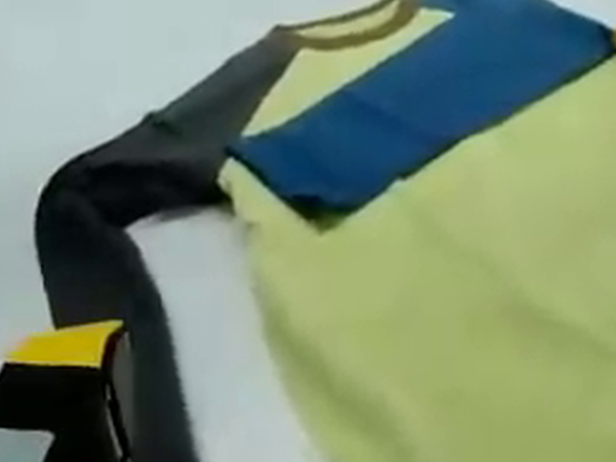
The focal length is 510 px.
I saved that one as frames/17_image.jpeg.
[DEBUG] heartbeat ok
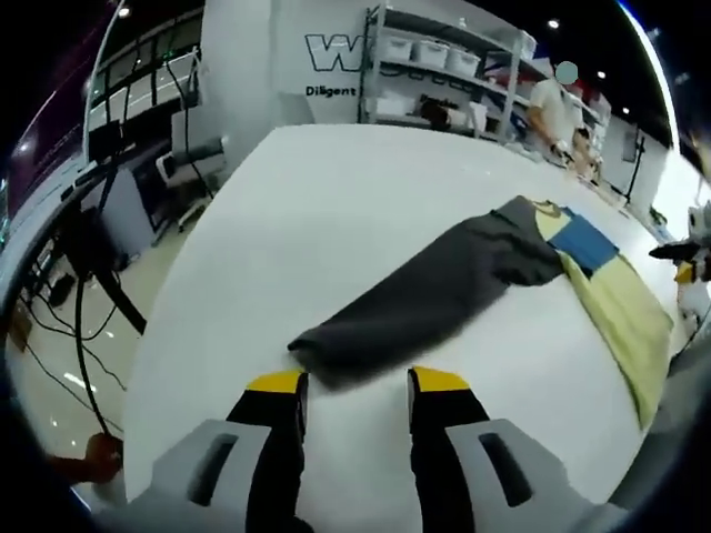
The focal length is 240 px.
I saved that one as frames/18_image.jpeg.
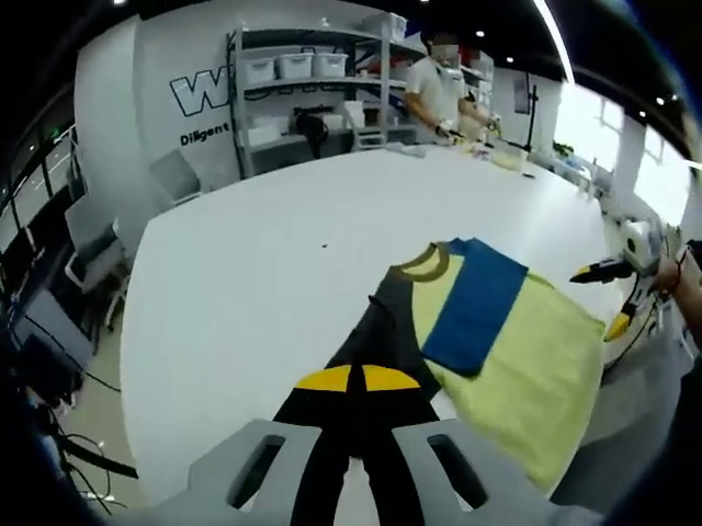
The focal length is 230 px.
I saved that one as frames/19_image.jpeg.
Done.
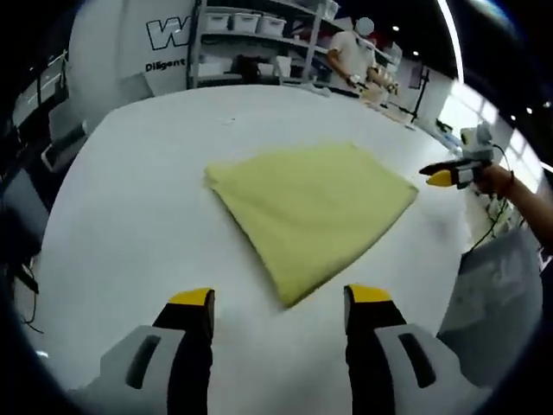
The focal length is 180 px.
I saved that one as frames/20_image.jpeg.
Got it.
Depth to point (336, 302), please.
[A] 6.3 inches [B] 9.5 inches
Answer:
A
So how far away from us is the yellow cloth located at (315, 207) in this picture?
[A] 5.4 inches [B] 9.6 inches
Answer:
B
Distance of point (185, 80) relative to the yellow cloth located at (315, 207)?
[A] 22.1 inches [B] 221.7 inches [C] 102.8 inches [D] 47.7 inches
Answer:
C
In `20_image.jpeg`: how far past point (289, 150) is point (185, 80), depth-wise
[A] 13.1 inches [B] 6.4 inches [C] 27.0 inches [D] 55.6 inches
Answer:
D
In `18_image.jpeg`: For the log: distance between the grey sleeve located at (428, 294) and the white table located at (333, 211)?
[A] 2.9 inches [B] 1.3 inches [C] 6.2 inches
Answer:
C
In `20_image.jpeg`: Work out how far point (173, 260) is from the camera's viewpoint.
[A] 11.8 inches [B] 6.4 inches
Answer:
B
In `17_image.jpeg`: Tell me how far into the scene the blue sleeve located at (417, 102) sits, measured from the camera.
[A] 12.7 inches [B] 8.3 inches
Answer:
A
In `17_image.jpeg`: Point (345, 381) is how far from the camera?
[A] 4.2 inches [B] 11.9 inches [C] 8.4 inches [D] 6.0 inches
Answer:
C
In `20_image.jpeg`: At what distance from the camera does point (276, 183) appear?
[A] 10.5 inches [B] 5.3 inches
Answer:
A
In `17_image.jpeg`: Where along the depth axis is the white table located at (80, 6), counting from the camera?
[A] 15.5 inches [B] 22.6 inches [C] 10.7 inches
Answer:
B
